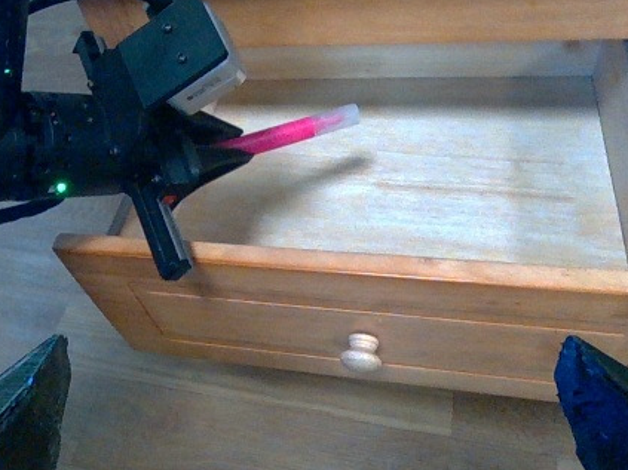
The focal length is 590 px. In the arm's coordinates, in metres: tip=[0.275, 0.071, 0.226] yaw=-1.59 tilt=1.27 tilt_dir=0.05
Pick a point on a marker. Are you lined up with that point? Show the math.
Marker: at (297, 131)
Spot straight below the gripper: below the image
Error right in the image: about -0.015 m
Error up in the image: about 0.275 m
Image right, in the arm's axes = (cos(yaw), sin(yaw)) = (cos(-1.59), sin(-1.59)) = (-0.019, -1.000)
Image up, in the arm's axes = (-sin(yaw), cos(yaw)) = (1.000, -0.019)
Move = error right * image right + error up * image up = -0.015 * (-0.019, -1.000) + 0.275 * (1.000, -0.019) = (0.275, 0.010) m
Target = tip + move = (0.275, 0.071) + (0.275, 0.010) = (0.550, 0.081) m
Length of the move = sqrt(0.275^2 + 0.010^2) = 0.275 m
Lined up (within 0.02 m)? 0.275 >= 0.02, so no
